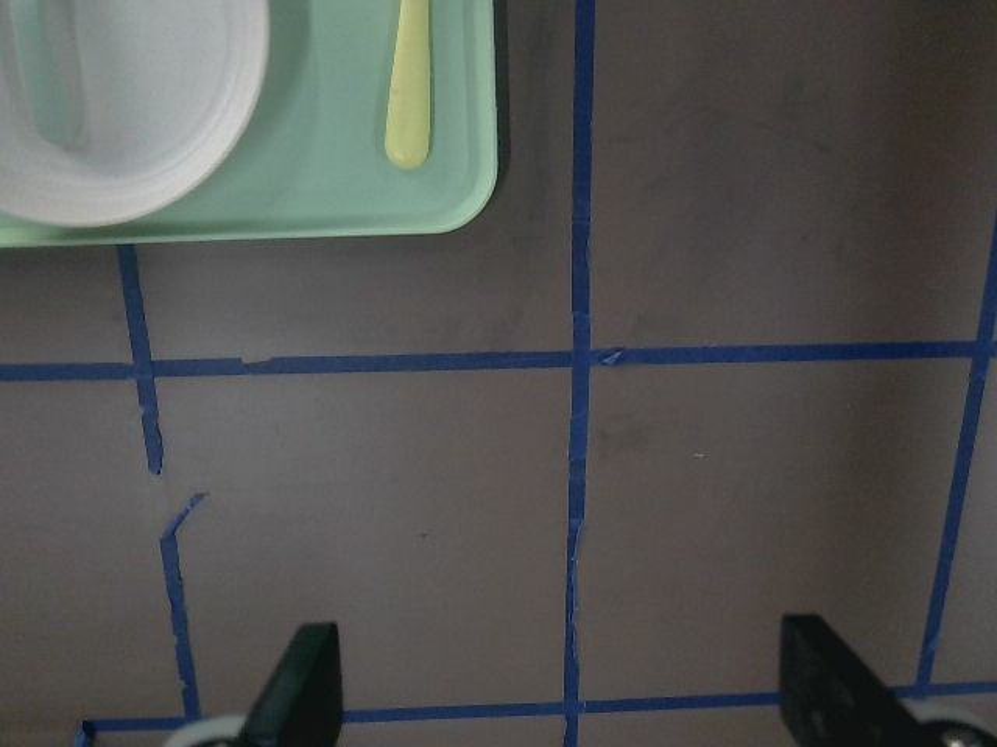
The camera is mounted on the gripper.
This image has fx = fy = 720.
Should the end effector go left or right so it's aligned with the fork?
Left

how far do the fingers have to go forward to get to the fork
I need it in centimetres. Round it. Write numbers in words.
Twenty-two centimetres

Homework: in the wrist camera image, how far above or below the gripper axis is the fork? I need it in centimetres. Round it. Write numbers in words.
Up eighteen centimetres

